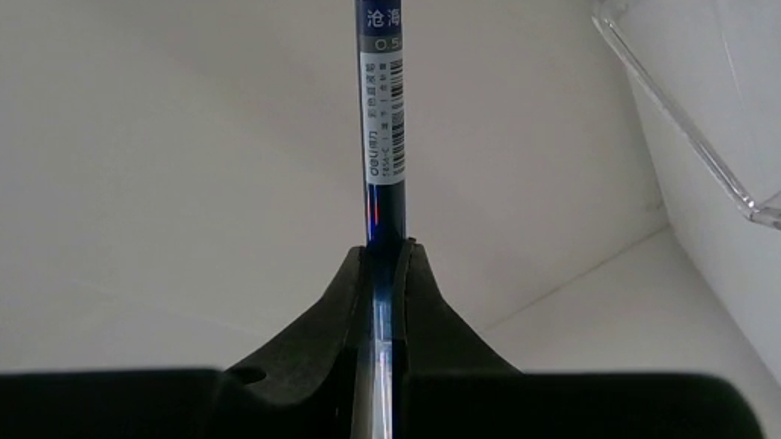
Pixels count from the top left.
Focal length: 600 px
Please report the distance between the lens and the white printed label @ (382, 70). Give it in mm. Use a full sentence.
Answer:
From where the picture was taken, the white printed label @ (382, 70) is about 117 millimeters away.
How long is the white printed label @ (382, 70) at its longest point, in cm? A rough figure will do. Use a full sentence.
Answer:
At its longest, the white printed label @ (382, 70) measures roughly 3 centimeters.
